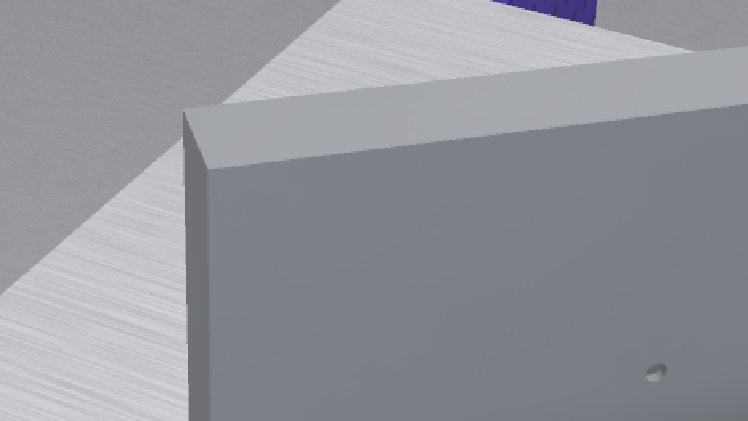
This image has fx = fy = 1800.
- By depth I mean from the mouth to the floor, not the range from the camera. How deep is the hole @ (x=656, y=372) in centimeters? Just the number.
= 0.4
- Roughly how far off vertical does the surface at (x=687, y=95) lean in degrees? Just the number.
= 90
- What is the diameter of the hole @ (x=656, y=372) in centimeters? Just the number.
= 0.8
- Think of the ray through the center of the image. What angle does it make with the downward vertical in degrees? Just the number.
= 57
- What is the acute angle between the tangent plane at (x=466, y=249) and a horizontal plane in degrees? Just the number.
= 90
